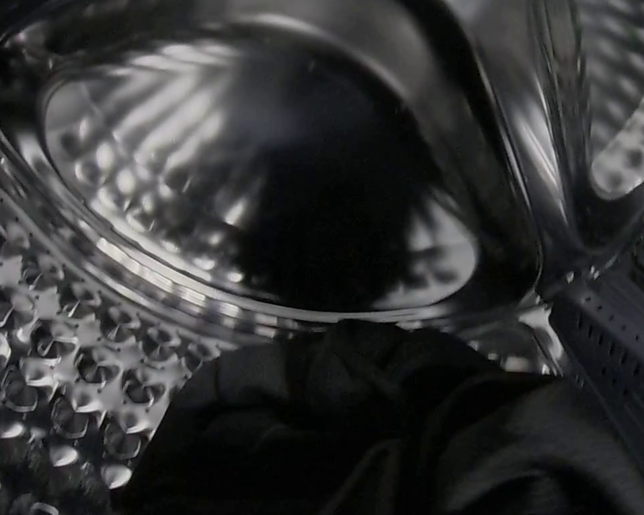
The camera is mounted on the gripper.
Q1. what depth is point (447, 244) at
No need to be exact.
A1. 20 cm

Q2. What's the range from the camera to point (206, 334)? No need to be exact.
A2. 23 cm

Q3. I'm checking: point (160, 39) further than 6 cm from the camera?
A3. Yep

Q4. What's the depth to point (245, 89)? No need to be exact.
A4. 16 cm

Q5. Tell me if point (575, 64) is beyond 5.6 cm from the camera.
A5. Yep

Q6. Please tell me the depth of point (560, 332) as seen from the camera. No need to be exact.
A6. 19 cm

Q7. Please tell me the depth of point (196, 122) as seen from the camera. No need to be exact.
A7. 17 cm

